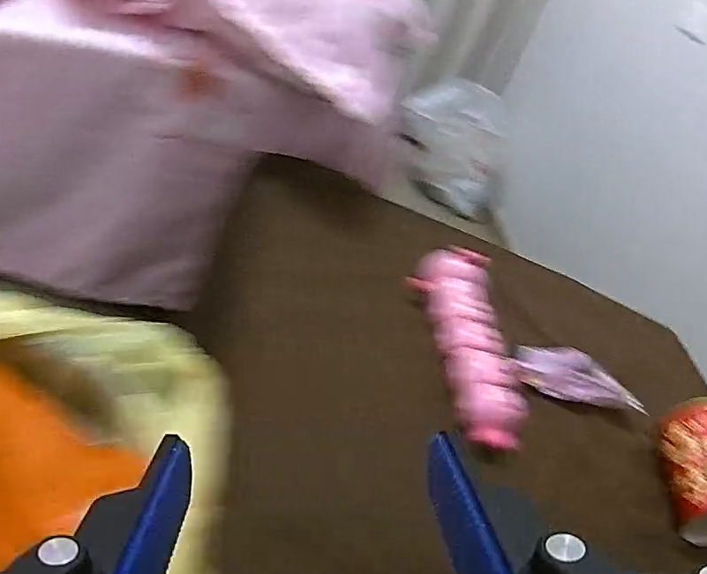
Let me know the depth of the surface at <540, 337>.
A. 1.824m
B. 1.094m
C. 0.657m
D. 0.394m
D
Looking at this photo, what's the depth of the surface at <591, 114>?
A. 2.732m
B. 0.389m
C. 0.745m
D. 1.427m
D
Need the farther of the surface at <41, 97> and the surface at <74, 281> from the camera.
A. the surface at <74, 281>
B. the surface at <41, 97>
A
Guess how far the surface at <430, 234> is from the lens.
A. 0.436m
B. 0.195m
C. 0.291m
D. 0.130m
A
